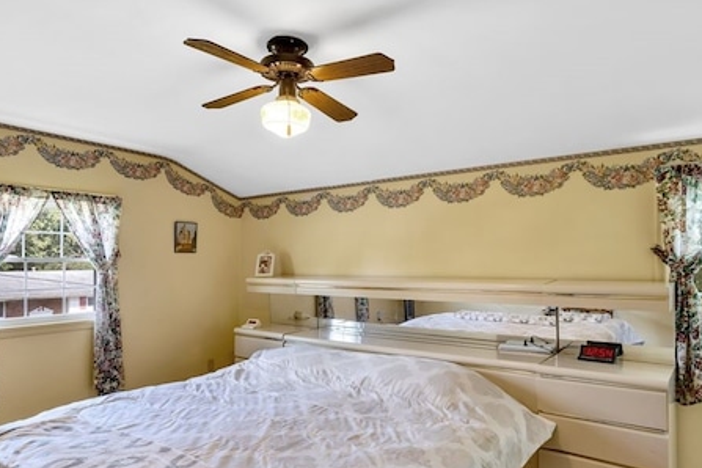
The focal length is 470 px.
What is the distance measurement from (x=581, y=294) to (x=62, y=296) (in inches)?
150

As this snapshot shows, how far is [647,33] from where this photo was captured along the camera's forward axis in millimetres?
2007

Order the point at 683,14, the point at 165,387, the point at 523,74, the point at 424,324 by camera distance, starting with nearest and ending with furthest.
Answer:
the point at 683,14 < the point at 523,74 < the point at 165,387 < the point at 424,324

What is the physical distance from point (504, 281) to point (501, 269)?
232 millimetres

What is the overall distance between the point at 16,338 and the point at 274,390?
2025 mm

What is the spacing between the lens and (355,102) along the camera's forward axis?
2919mm

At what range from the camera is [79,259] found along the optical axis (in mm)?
3843

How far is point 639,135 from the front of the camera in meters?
2.79

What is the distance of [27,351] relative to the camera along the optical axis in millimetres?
3479

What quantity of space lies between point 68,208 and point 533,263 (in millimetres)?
3503

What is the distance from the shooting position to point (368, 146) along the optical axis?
3508 millimetres

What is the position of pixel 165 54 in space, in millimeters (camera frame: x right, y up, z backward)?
(-939, 906, -2476)

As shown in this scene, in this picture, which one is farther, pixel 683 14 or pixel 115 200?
pixel 115 200

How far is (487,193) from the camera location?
3458mm

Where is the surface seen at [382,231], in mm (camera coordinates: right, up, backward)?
(270, 12, -4021)

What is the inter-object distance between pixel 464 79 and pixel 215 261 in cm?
320

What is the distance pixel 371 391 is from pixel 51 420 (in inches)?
66.6

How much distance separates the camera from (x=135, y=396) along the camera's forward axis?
2735 mm

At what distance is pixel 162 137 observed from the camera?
3803 mm

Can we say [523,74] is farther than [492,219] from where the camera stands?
No

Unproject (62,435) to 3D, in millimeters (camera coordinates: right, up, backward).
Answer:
(-1289, -904, -2073)

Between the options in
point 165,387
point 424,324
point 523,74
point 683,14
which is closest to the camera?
point 683,14
